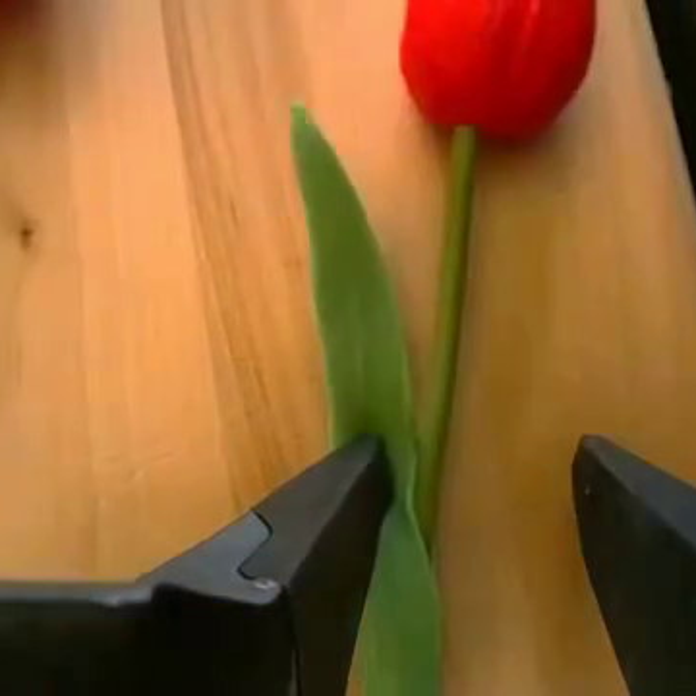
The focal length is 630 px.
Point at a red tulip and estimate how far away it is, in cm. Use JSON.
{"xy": [495, 51], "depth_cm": 9.7}
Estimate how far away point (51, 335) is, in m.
0.10
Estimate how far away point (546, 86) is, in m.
0.10
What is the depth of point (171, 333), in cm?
10.3
